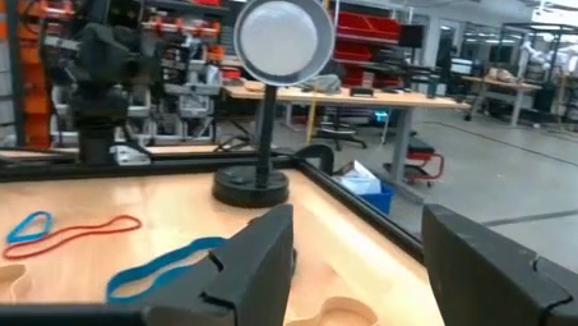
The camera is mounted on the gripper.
Say which is nearer to the lens: point 211,67 or point 112,31.
Point 112,31
Depth of point 568,166 from the viewer?
407 cm
Are the camera and point 180,133 separated by more than 100 cm? Yes or no?
Yes
Please estimate how far point 112,31 lies from point 211,67.
174 cm
quick check: point 533,244 or point 59,232 closer to cam?
Point 59,232
So how far away from us is point 244,60 in this picture?
52 cm
